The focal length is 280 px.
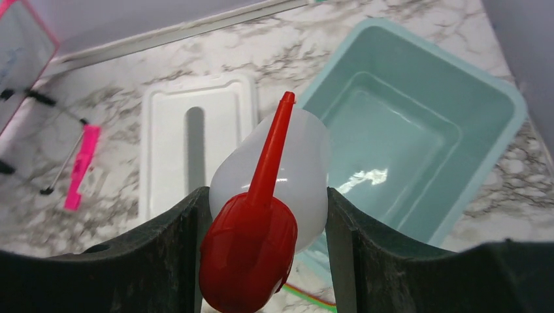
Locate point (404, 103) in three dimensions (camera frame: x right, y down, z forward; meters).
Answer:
(0.196, -0.085, 0.439)

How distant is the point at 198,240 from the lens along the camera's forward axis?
0.122 metres

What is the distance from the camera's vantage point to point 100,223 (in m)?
0.500

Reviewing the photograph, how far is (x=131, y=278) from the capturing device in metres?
0.068

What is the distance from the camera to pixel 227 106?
493 mm

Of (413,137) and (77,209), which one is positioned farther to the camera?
(77,209)

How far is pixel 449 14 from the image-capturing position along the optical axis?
48.4 cm

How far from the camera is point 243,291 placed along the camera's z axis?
9.2 centimetres

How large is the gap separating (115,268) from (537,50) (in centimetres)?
60.2

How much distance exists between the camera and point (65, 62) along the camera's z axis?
22.82 inches

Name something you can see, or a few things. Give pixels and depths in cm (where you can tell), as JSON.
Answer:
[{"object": "teal tub", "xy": [496, 130], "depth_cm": 31.3}, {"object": "red nozzle", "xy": [268, 166]}]

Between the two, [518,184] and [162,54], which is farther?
[162,54]

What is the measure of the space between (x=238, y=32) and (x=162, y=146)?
25.5 cm

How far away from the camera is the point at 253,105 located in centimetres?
48.6

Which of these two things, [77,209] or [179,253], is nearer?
[179,253]

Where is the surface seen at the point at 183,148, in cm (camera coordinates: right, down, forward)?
(-16.5, -1.7, 48.9)

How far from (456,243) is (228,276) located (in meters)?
0.436

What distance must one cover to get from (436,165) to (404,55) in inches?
6.69
